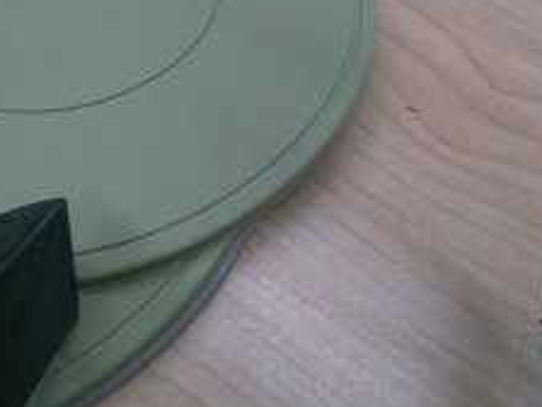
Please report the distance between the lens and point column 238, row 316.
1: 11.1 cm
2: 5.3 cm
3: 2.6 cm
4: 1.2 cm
1
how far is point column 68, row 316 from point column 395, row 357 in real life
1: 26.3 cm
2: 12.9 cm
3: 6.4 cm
3
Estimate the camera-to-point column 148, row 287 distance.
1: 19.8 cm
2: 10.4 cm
2
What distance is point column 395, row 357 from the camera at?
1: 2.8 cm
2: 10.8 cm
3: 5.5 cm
2
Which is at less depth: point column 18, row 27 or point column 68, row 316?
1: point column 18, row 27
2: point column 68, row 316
2
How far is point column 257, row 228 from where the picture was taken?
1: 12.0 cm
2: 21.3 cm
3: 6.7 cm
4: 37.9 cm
1
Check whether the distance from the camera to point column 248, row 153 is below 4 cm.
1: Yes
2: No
2
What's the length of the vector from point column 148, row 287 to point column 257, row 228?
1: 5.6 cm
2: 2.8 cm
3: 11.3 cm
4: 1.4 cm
2
